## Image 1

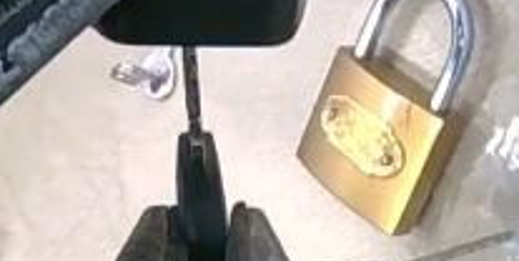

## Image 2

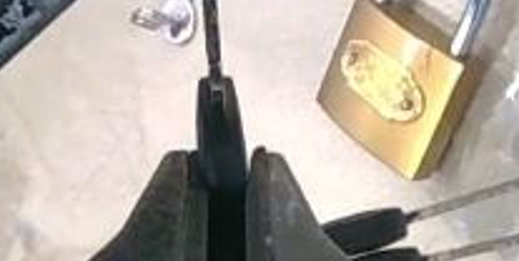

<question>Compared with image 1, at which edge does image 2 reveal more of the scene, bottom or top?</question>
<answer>bottom</answer>
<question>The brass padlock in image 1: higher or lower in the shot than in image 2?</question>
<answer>lower</answer>
